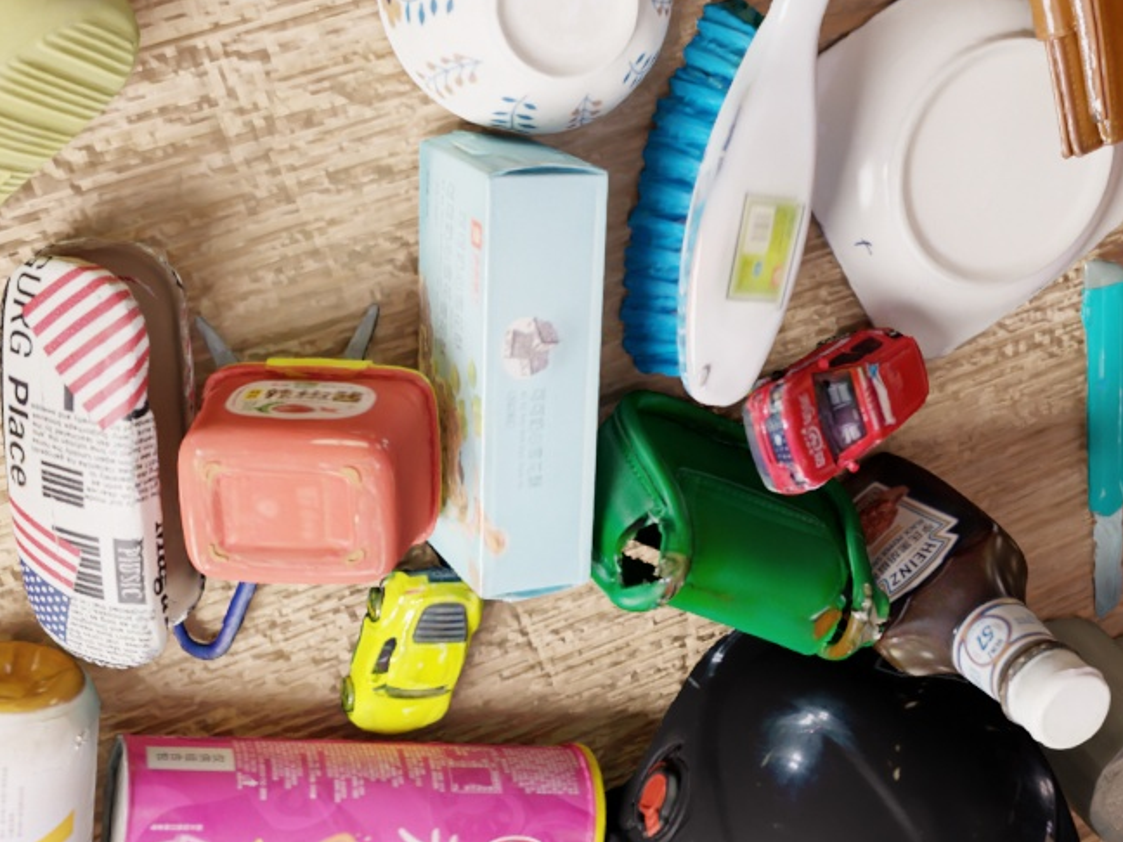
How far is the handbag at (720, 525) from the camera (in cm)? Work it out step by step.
Opposite edges: (594, 528), (888, 600)
Actual size ≈ 13.2 cm
Size in the image = √((888 - 594)² + (600 - 528)²) = 303 px
Focal length ≈ 1590 px
Distance = focal length · actual size / size in the image = 1590 · 13.2 / 303 = 69.3 cm
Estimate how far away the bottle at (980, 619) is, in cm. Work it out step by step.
Opposite edges: (868, 457), (1061, 751)
Actual size ≈ 15.6 cm
Size in the image = √((1061 - 868)² + (751 - 457)²) = 352 px
Distance = focal length · actual size / size in the image = 1590 · 15.6 / 352 = 70.5 cm
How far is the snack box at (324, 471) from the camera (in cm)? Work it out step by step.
Opposite edges: (178, 471), (441, 471)
Actual size ≈ 10.0 cm
Size in the image = 441 - 178 = 263 px
Distance = focal length · actual size / size in the image = 1590 · 10.0 / 263 = 60.5 cm
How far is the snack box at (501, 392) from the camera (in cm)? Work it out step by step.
Opposite edges: (515, 138), (501, 600)
Actual size ≈ 18.5 cm
Size in the image = √((515 - 501)² + (600 - 138)²) = 462 px
Distance = focal length · actual size / size in the image = 1590 · 18.5 / 462 = 63.7 cm
